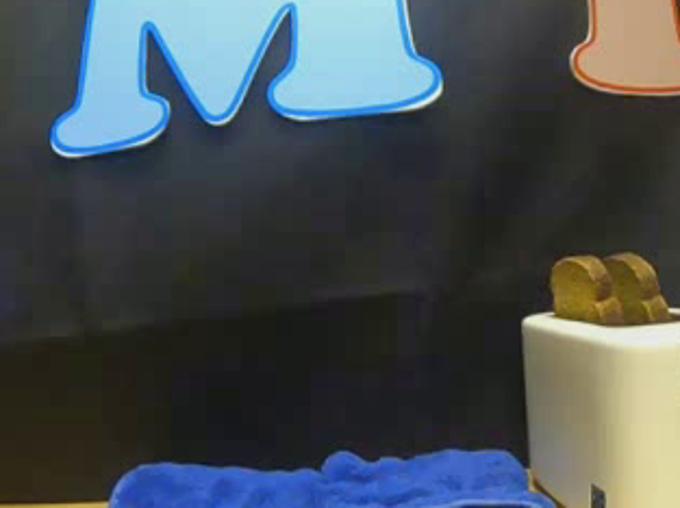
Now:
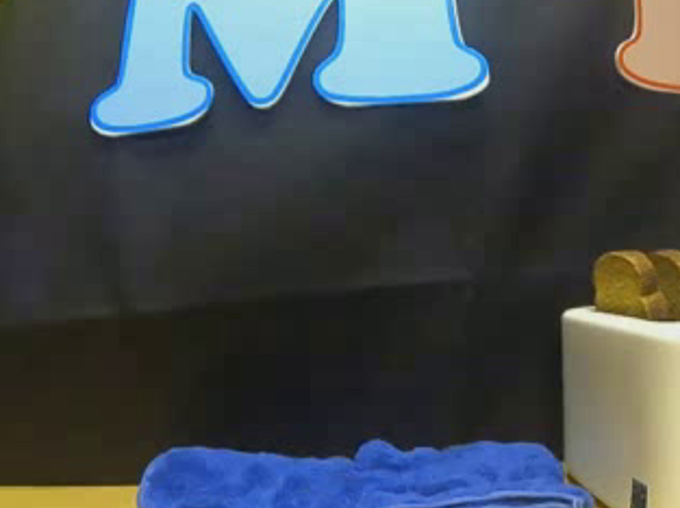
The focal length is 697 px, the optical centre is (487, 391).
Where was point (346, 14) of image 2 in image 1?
[299, 27]
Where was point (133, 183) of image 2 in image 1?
[94, 202]
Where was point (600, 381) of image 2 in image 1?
[558, 387]
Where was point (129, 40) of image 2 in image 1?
[87, 60]
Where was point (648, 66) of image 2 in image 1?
[604, 69]
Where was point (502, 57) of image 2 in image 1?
[456, 65]
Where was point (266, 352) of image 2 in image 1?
[229, 367]
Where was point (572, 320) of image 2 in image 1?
[531, 327]
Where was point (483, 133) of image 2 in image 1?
[439, 142]
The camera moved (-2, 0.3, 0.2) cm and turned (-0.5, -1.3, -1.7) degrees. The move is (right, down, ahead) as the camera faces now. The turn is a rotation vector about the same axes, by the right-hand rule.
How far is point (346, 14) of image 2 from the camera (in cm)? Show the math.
In image 1: (299, 27)
Lens distortion: too large to triangulate
Depth ≈ 57.2 cm
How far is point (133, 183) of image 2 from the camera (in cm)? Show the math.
In image 1: (94, 202)
Lens distortion: too large to triangulate
Depth ≈ 57.6 cm
